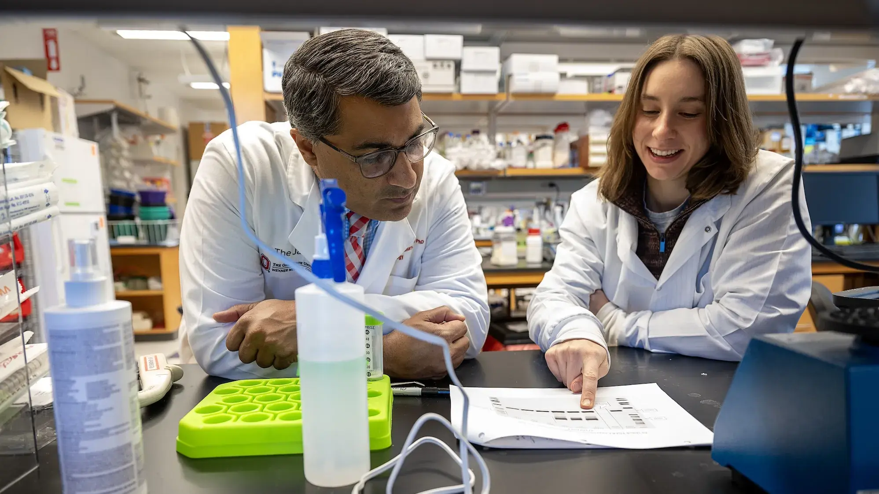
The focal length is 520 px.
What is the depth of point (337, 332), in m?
0.479
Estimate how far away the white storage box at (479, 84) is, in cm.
285.7
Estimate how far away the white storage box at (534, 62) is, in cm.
287.1
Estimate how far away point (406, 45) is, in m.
2.734
